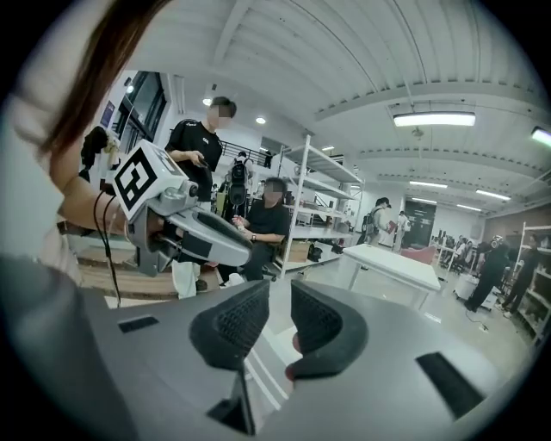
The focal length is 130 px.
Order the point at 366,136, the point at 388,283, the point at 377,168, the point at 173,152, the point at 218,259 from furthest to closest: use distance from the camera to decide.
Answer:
1. the point at 377,168
2. the point at 366,136
3. the point at 388,283
4. the point at 173,152
5. the point at 218,259

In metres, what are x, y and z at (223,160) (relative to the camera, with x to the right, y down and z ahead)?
(-2.828, -2.933, 6.193)

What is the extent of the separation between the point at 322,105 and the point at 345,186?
202.4 centimetres

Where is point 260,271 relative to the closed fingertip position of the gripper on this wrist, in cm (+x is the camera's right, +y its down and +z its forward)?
(-16.3, 50.2, 112.6)

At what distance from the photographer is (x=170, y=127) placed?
4.726m

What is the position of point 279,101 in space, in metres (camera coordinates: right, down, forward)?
(0.038, -2.166, 1.954)

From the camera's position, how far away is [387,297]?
1.428m

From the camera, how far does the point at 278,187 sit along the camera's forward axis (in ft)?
4.426

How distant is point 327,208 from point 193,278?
2220 mm

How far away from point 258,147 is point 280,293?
7.850 metres

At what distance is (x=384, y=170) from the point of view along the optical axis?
3.755 metres

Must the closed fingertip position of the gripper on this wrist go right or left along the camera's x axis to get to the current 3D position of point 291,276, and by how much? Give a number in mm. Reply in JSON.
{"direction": "right", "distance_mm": 222}

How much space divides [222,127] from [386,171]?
545.8cm

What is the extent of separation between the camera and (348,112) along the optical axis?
161.2 centimetres

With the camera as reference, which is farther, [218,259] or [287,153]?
[287,153]

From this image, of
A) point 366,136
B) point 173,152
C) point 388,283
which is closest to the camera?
point 173,152

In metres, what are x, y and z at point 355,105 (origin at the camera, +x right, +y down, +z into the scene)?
(1.205, -1.722, 1.451)

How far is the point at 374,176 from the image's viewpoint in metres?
4.520

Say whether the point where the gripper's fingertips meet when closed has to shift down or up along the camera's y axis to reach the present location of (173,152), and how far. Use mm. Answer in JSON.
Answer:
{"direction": "up", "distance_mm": 550}

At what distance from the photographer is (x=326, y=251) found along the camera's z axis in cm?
228.0

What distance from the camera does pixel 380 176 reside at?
4348 mm

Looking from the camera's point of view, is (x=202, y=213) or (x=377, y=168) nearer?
(x=202, y=213)

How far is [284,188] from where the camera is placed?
54.93 inches

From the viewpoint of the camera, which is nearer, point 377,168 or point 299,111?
point 299,111

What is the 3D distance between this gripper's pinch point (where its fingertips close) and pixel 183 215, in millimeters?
119

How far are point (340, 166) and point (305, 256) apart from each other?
5.423 feet

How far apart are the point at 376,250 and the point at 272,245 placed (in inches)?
45.69
